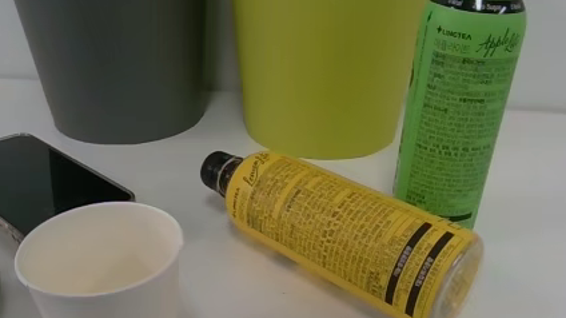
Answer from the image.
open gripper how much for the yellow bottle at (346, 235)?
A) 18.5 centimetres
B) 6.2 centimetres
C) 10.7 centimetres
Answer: B
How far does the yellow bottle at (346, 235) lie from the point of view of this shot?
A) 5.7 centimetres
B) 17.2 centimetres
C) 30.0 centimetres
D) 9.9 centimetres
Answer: C
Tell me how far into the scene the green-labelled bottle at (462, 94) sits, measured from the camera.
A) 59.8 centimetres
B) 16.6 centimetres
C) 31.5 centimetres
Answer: C
